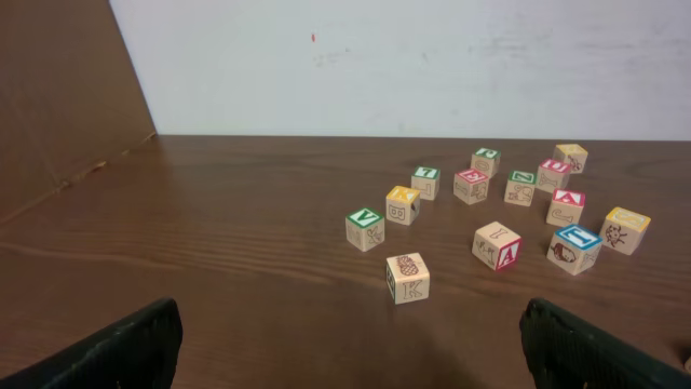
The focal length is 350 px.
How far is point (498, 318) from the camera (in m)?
0.287
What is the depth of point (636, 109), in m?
0.528
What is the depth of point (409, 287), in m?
0.294
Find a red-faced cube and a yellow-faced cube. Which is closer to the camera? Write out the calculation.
Red-faced cube: pixel (553, 169), depth ≈ 42.4 cm
Yellow-faced cube: pixel (624, 226), depth ≈ 32.7 cm
Depths: 32.7 < 42.4
Closer to the camera: yellow-faced cube
